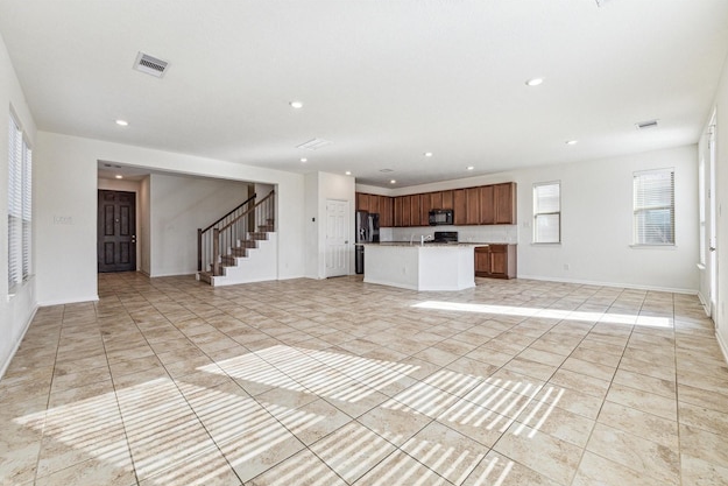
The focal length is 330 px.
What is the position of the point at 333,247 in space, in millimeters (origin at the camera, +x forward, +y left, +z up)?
(8671, 794, -119)

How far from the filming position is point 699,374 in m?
2.62

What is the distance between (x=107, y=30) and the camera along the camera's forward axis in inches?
103

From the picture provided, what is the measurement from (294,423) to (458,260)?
17.2 ft

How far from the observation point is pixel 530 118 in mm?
4544

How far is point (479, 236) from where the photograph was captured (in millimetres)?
9138

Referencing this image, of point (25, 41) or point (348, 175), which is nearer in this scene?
point (25, 41)

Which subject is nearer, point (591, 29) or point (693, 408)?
point (693, 408)

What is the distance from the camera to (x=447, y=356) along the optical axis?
118 inches

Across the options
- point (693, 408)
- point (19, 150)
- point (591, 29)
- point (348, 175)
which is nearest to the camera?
point (693, 408)

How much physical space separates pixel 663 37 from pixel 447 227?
7.15 m

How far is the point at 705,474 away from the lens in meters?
1.55

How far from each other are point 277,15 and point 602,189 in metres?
7.22

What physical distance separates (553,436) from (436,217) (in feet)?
26.5

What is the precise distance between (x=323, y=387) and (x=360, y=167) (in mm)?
6058

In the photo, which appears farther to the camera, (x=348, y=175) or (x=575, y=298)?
(x=348, y=175)

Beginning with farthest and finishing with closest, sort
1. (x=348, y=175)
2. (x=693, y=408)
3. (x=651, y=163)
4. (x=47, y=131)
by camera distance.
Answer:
(x=348, y=175)
(x=651, y=163)
(x=47, y=131)
(x=693, y=408)

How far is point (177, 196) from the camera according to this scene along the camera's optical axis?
29.7 ft

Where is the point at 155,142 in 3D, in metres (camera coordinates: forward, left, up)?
(5.65, 3.57, 1.72)

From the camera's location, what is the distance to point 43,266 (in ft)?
16.9

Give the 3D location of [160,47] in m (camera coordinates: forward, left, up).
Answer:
(2.83, 1.75, 1.68)

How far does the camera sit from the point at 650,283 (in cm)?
643

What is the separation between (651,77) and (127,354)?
581cm
